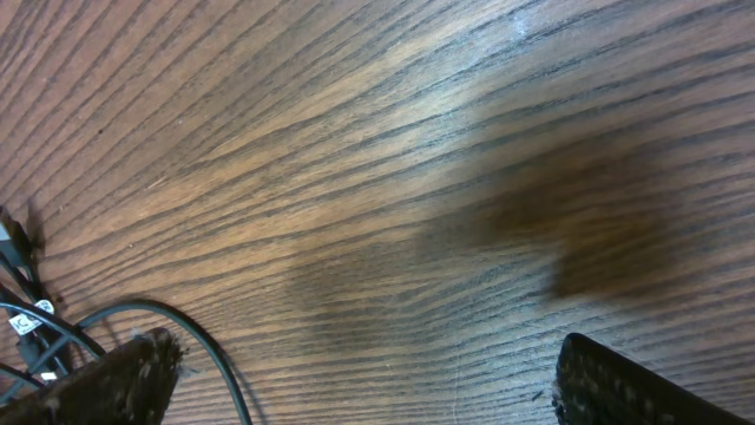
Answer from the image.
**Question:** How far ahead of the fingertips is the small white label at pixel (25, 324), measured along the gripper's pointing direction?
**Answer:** 3.5 in.

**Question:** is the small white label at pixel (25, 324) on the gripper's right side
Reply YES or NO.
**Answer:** NO.

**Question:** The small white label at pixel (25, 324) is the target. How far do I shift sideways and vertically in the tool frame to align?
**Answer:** Left by 7.5 in and down by 2.8 in.

